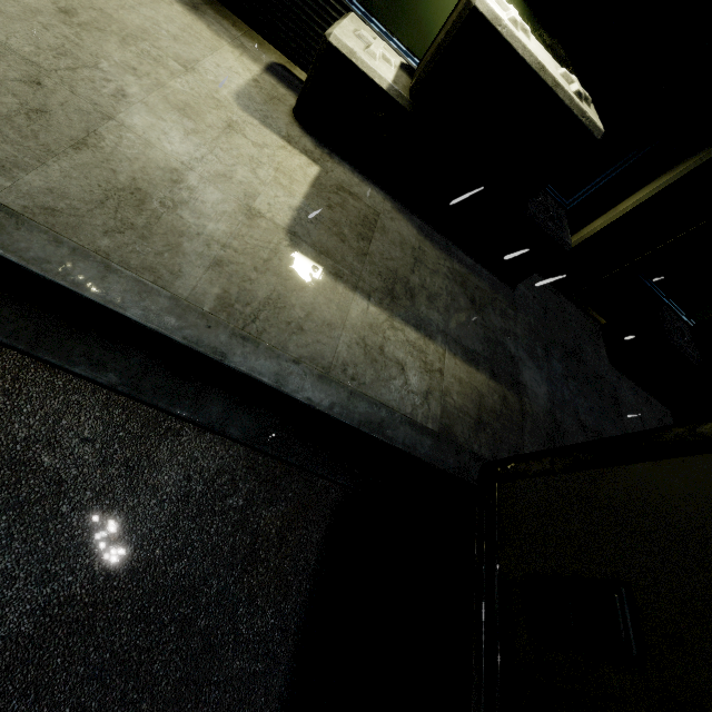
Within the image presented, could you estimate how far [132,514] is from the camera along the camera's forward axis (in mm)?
2178

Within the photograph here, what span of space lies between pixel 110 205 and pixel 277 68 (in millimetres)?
3383

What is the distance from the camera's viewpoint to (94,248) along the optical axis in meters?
2.45

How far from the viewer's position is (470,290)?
16.0 feet

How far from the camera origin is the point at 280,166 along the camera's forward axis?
12.6 ft

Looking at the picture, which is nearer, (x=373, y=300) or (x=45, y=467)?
(x=45, y=467)

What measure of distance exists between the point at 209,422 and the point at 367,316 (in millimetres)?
1792

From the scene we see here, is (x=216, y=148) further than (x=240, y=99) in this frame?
No

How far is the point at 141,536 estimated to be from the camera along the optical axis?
2156 millimetres

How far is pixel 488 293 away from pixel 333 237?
2.54 metres

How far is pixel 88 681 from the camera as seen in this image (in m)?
1.81

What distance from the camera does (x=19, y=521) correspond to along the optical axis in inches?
75.4

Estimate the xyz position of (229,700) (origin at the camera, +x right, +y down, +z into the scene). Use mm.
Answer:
(-731, 1993, 2061)

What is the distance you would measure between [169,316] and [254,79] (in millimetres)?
3494

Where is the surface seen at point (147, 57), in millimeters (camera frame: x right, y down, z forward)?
(-2036, -2915, 3475)

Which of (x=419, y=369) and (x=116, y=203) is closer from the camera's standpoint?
(x=116, y=203)

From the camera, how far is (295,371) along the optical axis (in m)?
2.86

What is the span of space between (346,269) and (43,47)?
304 centimetres

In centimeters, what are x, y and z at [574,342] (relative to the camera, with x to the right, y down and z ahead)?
(367, -23, 597)

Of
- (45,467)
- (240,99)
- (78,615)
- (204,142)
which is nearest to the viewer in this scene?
(78,615)

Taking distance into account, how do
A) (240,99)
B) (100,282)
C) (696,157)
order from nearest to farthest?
1. (100,282)
2. (240,99)
3. (696,157)

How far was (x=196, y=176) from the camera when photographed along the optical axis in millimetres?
3184

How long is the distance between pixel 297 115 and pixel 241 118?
2.49 feet
